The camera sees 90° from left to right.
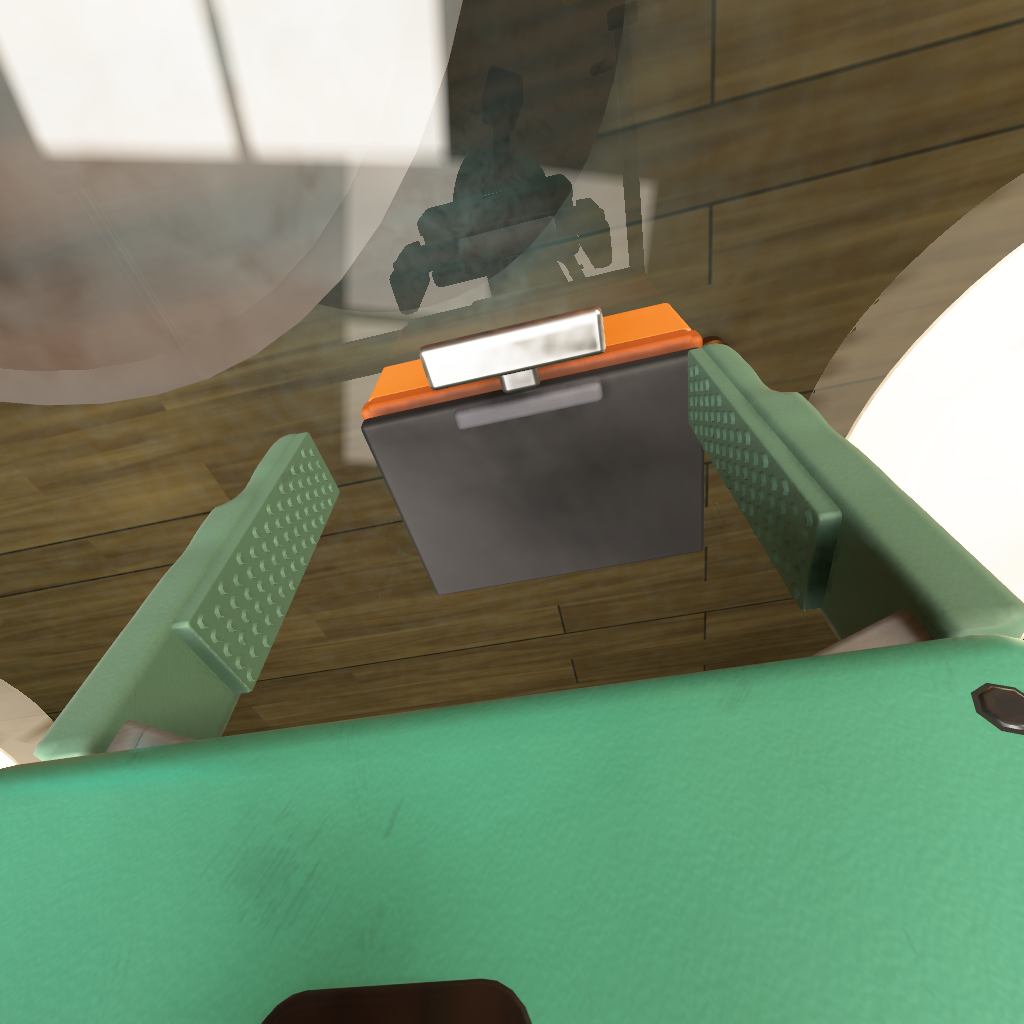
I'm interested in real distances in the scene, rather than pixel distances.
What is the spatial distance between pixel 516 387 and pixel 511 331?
0.019 m

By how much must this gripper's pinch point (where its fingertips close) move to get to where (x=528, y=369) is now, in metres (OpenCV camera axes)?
(0.009, -0.017, 0.002)

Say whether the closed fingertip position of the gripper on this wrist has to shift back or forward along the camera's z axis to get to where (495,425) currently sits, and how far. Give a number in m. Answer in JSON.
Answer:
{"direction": "forward", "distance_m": 0.035}

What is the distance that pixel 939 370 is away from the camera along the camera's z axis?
216 mm

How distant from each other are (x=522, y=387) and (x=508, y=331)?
19mm

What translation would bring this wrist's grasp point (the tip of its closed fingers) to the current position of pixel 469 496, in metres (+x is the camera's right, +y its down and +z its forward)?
(-0.013, 0.018, 0.054)

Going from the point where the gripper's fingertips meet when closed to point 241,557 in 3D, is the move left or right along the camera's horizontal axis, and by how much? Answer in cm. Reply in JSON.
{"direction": "left", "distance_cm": 5.2}

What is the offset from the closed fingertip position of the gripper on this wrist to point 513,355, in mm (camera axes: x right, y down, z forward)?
(4, -20, -2)

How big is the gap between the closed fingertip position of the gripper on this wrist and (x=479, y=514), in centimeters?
6.5

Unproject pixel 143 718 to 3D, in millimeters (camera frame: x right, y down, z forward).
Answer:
(-59, 33, 82)

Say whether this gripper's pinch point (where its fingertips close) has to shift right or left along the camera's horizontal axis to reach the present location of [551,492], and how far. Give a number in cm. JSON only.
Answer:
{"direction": "right", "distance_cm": 1.9}

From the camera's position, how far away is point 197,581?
0.098m

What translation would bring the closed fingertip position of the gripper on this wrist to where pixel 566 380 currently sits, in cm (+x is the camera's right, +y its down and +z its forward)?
(2.2, -2.0, 2.7)

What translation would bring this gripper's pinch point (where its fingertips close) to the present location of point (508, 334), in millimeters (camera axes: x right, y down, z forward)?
(3, -25, -5)

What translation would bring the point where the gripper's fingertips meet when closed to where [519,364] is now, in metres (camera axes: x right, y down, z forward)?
(0.006, -0.018, 0.000)

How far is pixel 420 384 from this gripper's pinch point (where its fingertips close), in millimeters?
67

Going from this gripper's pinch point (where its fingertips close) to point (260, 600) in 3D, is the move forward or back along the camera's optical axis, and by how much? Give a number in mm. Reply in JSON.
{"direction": "back", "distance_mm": 35}

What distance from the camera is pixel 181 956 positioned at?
0.038 meters

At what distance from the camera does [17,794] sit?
53mm

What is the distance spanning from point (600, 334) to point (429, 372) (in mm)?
49
